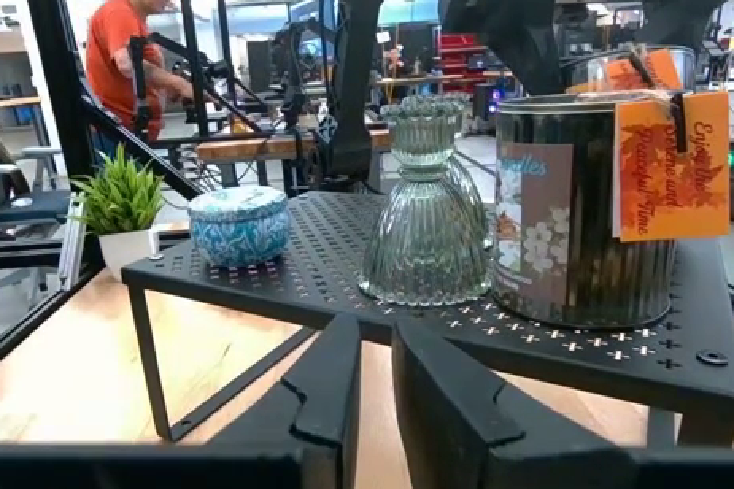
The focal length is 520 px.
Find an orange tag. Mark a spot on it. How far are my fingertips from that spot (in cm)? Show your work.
Where the fingertips would meet: pixel (383, 343), depth ≈ 10.9 cm
Orange tag: pixel (666, 164), depth ≈ 18.0 cm
Ahead = object depth - fingertip depth = 18.0 - 10.9 = 7.1 cm
Right of the fingertips ≈ 10.7 cm
Down from the fingertips ≈ -5.1 cm
Straight-line distance = √(ahead² + right² + down²) = √(7.1² + 10.7² + (-5.1)²) = 13.8 cm
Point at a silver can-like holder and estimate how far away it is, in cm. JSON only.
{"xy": [587, 207], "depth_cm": 19.5}
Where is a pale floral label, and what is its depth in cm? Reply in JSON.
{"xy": [534, 211], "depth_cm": 20.6}
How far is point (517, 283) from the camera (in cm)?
22.4
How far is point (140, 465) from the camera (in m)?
0.034
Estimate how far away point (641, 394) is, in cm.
18.3
